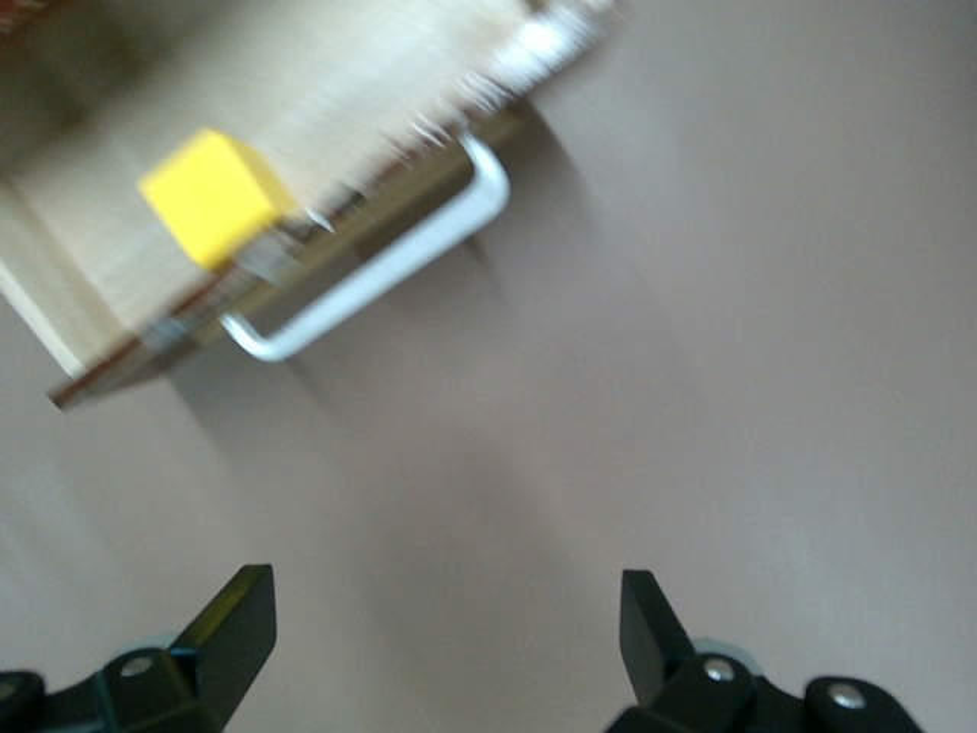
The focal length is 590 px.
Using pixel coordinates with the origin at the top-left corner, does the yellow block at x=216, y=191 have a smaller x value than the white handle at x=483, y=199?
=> Yes.
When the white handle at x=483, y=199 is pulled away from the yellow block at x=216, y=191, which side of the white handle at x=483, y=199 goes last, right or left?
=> Left.
